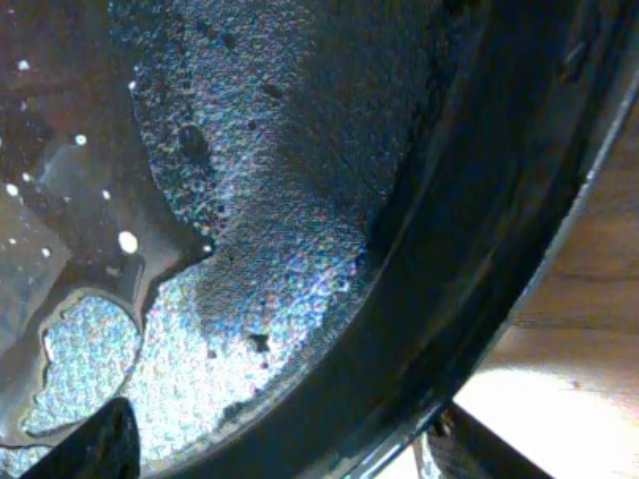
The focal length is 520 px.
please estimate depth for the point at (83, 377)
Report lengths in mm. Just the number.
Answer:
118
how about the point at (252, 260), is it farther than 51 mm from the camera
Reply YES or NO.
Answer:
YES
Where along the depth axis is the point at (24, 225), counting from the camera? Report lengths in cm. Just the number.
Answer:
10.7
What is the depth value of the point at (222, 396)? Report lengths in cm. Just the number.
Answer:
10.9
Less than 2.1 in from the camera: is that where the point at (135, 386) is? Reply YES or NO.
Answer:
NO
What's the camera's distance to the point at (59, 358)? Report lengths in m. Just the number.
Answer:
0.118
